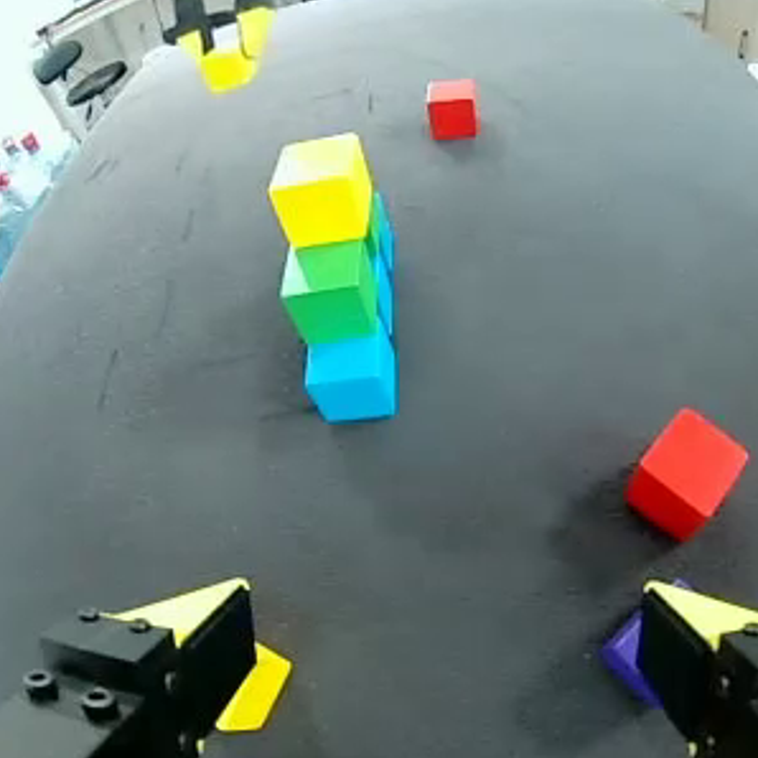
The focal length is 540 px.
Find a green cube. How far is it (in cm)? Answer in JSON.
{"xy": [326, 293], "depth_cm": 18.6}
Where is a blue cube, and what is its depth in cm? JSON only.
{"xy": [349, 372], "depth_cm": 20.0}
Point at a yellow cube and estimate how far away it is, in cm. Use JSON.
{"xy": [321, 192], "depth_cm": 17.4}
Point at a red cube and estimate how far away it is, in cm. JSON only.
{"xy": [688, 471], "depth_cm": 16.3}
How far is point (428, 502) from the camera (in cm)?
20.1
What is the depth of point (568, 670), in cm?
16.2
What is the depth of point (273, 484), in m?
0.213
